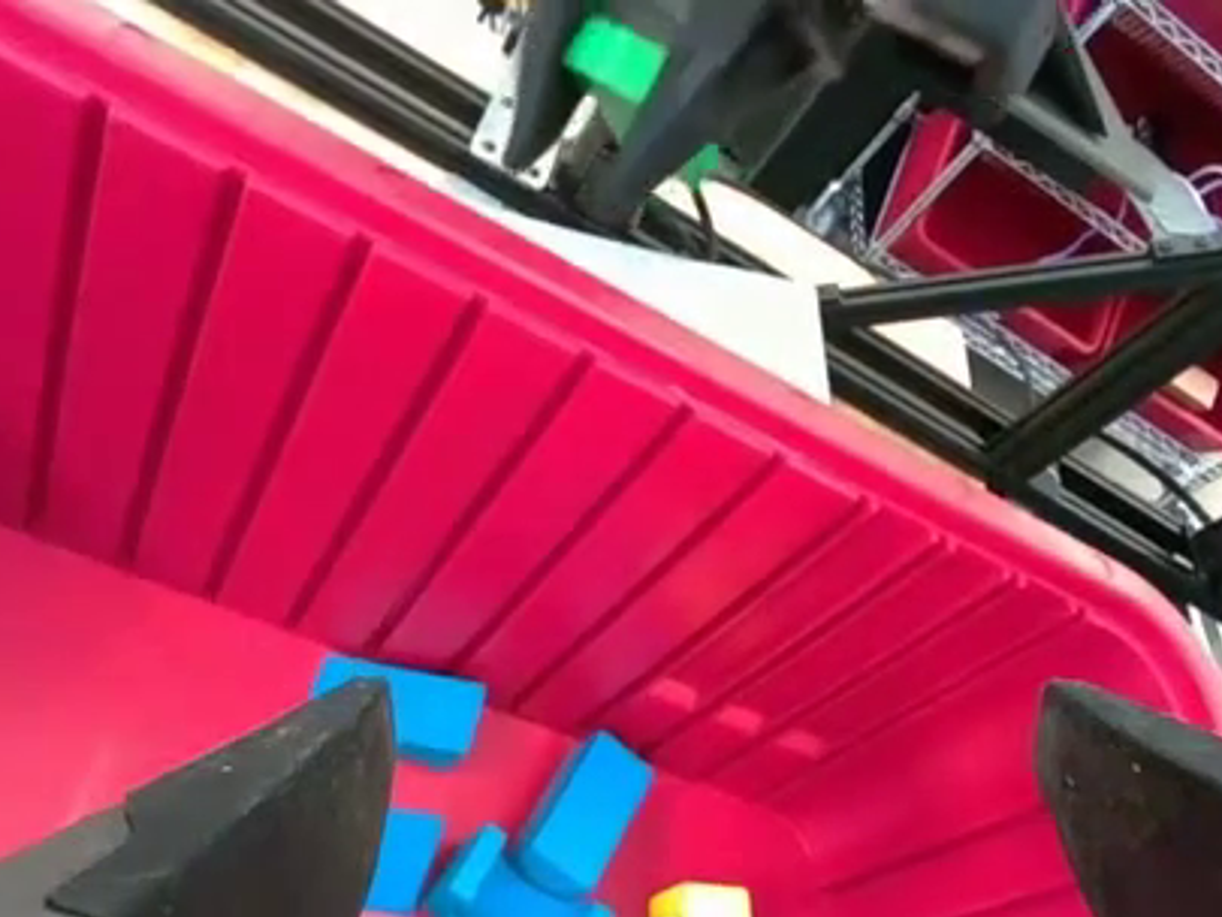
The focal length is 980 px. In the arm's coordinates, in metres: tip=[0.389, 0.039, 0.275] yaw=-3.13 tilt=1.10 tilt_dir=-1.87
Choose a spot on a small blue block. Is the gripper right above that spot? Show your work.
Small blue block: pixel (411, 840)
Where the gripper would land: below the picture
Offset right in the picture ≈ 0.046 m
Offset up in the picture ≈ 0.083 m
Picture right, in the arm's axes = (cos(yaw), sin(yaw)) = (cos(-3.13), sin(-3.13)) = (-1.000, -0.012)
Picture up, in the arm's axes = (-sin(yaw), cos(yaw)) = (0.012, -1.000)
Move = offset right × picture right + offset up × picture up = 0.046 × (-1.000, -0.012) + 0.083 × (0.012, -1.000) = (-0.045, -0.084) m
Goal = tip + move = (0.389, 0.039) + (-0.045, -0.084) = (0.344, -0.045) m
Distance to move = √((-0.045)² + (-0.084)²) = 0.095 m
Lined up (within 0.02 m)? 0.095 ≥ 0.02, so no
